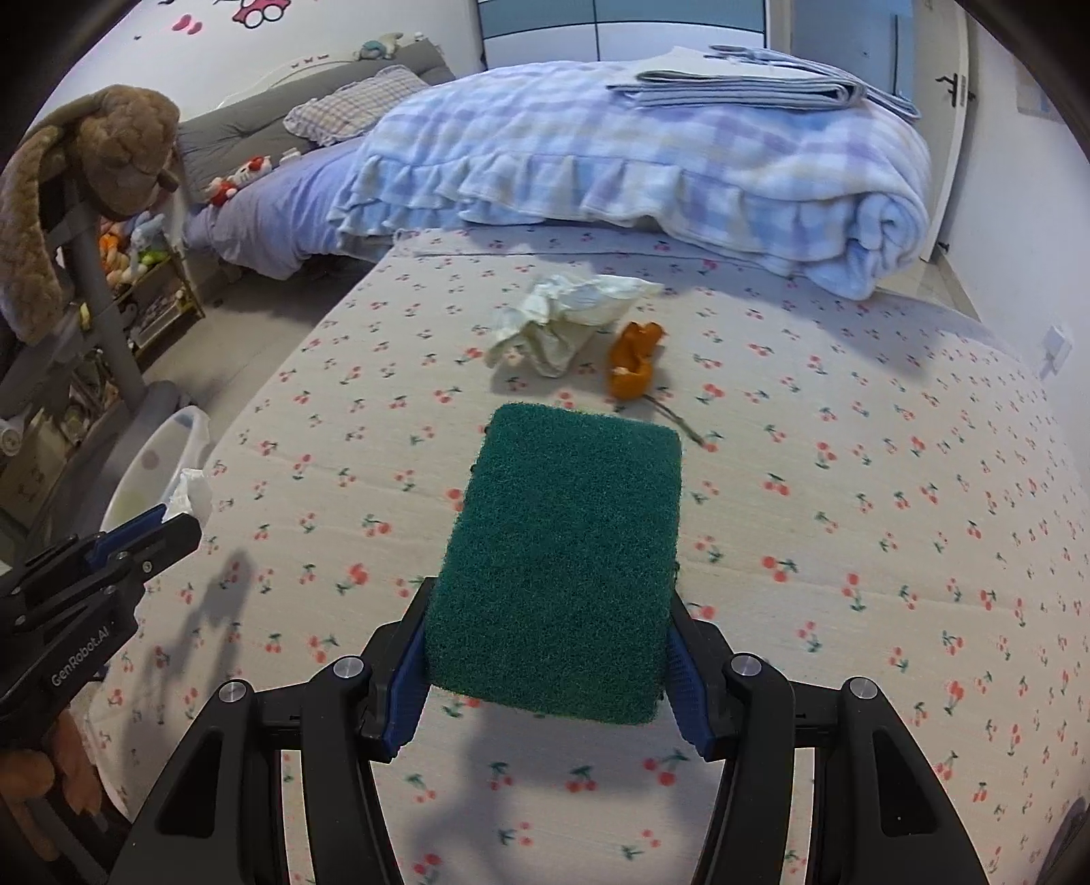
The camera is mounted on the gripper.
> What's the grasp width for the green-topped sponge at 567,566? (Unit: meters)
0.057 meters, roughly.
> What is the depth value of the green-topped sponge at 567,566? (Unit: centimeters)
Maybe 10.0 centimeters.
